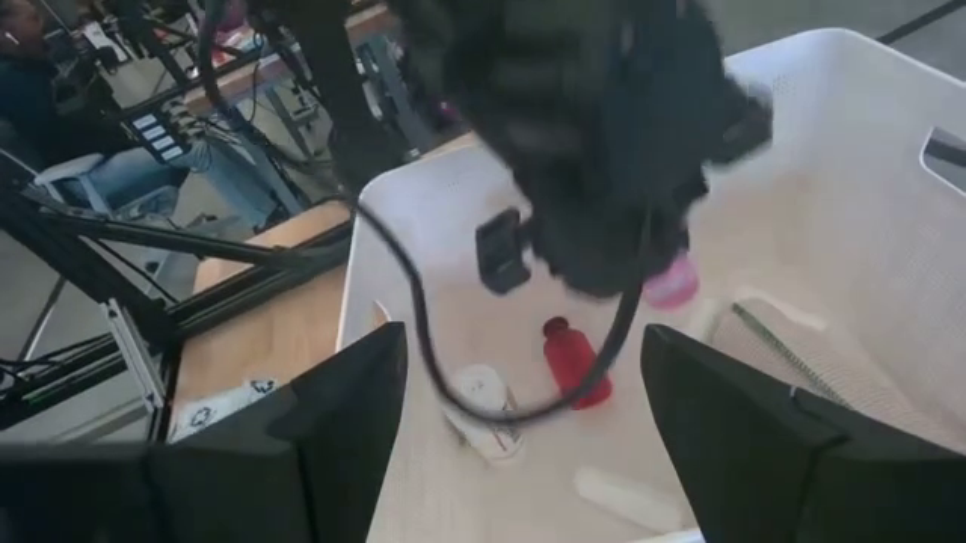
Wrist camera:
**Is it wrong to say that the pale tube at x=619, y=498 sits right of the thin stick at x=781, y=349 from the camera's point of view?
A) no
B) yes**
B

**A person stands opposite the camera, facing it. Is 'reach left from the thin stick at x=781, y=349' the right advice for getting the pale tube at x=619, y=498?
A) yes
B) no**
B

